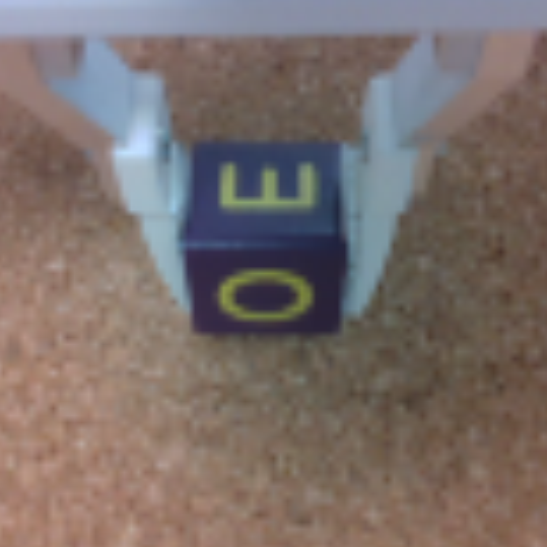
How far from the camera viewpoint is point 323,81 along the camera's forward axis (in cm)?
24.9

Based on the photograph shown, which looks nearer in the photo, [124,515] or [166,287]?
[124,515]

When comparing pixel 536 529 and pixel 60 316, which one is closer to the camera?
pixel 536 529

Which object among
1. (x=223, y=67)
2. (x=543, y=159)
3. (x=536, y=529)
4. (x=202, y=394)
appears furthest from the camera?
(x=223, y=67)

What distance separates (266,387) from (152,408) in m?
0.031

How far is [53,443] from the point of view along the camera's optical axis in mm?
197

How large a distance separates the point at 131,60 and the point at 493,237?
0.136 m

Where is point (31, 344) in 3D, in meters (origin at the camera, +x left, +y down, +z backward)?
(0.067, 0.020, -0.211)

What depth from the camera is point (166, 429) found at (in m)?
0.196

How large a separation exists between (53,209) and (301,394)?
0.097 m

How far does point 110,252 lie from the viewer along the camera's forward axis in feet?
0.732

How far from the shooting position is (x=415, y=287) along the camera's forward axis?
0.692 feet

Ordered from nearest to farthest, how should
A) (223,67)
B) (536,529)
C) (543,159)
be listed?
(536,529) < (543,159) < (223,67)

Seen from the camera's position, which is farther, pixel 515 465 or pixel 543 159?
pixel 543 159

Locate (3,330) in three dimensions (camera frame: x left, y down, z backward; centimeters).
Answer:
(7.6, 1.6, -21.3)

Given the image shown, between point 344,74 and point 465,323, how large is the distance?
97 mm

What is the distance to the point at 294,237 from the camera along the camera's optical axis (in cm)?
16.7

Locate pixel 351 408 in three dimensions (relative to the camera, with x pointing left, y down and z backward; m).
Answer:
(-0.021, 0.036, -0.196)

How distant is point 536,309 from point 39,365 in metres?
0.137

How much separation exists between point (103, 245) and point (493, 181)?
119 millimetres

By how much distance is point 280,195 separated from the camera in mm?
172

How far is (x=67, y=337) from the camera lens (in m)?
0.211

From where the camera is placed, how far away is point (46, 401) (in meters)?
0.202
